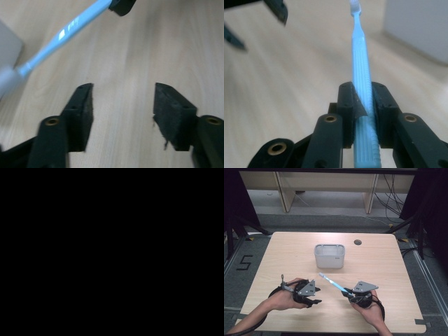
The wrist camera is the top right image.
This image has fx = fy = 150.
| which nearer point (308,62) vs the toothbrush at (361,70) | toothbrush at (361,70) |
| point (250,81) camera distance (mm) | 222 |
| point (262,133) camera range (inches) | 6.5 |
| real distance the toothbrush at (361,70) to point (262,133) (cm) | 12.8 |
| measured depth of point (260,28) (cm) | 33.0 |
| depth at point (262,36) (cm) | 30.8 |
